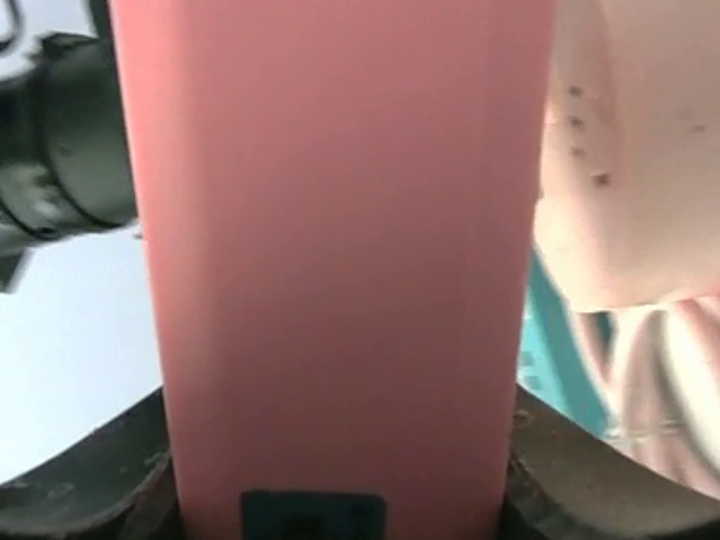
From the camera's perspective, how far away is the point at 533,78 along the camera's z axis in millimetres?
60

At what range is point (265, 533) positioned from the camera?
0.079 meters

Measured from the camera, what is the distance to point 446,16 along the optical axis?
58 mm

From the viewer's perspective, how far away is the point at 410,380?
7.1cm

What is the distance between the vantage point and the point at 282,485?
0.076 m

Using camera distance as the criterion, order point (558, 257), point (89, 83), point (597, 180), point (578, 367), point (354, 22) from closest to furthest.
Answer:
point (354, 22), point (597, 180), point (558, 257), point (89, 83), point (578, 367)

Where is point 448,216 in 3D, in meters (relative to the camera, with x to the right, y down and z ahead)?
(0.007, -0.004, 0.064)

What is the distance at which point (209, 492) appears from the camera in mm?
77

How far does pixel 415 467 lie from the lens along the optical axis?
75 millimetres

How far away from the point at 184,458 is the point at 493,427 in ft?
0.091

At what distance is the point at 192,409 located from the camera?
7.3cm

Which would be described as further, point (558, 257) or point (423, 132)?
point (558, 257)

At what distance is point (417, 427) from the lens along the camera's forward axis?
0.073 m

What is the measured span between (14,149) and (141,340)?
50.8cm

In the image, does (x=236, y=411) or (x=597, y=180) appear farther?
(x=597, y=180)

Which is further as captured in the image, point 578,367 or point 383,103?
point 578,367

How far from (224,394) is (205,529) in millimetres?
16

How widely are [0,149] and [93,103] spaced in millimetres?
33

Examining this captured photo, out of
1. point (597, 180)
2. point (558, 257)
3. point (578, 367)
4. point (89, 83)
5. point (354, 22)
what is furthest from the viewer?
point (578, 367)

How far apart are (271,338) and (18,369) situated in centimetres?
72.5

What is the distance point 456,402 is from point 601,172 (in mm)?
100

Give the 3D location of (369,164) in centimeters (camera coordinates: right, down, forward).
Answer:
(0.1, -0.8, 6.2)

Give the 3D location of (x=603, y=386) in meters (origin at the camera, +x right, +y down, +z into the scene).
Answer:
(0.077, 0.037, 0.268)
